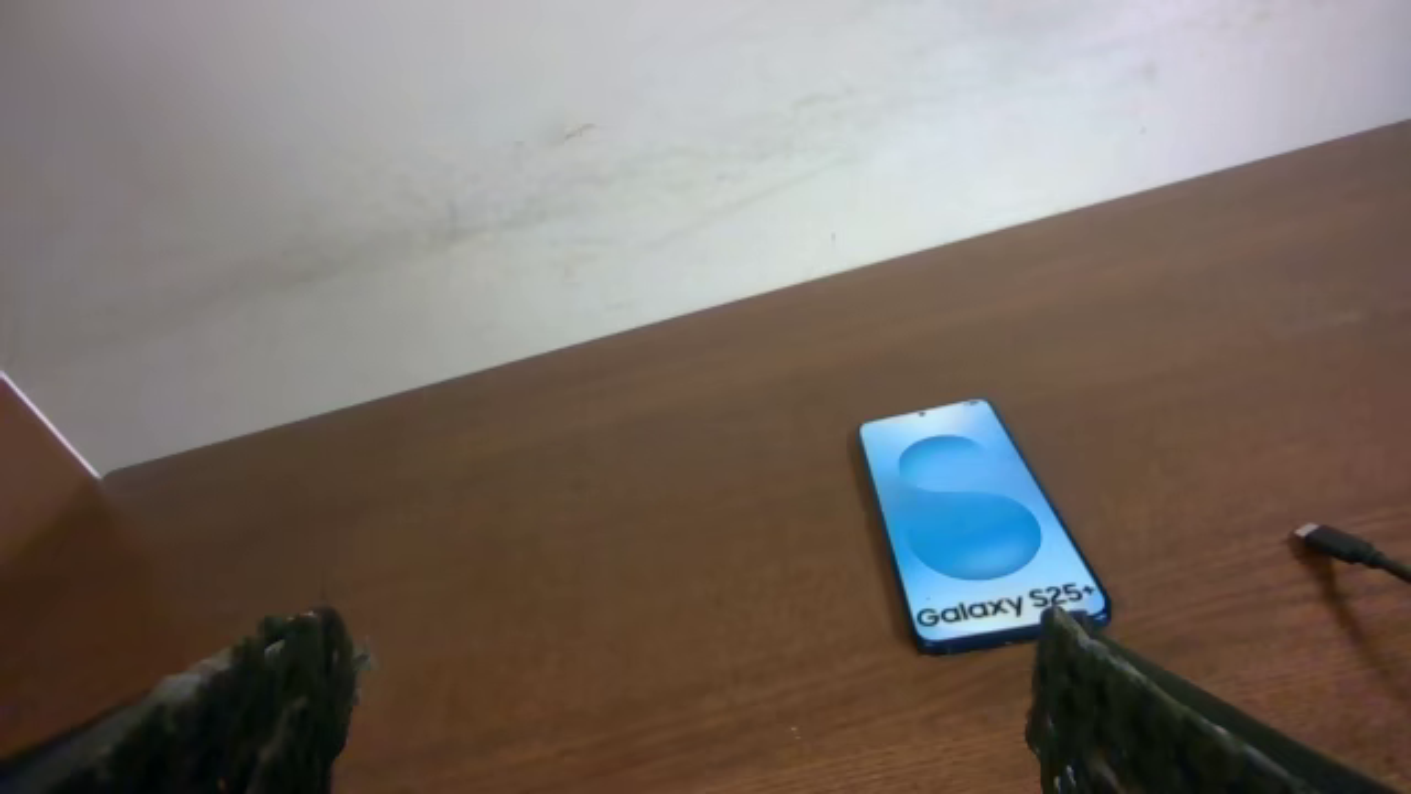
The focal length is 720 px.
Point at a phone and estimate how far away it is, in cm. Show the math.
Location: (993, 565)
Edges: (892, 548), (1051, 505)
Apparent span = sqrt((1051 - 892)^2 + (548 - 505)^2) = 165 px
Actual span: about 7.4 cm
Depth = focal length * actual span / apparent span = 720 * 7.4 / 165 = 32.3 cm
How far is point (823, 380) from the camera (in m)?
0.48
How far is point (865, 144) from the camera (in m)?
0.57
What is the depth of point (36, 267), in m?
0.57
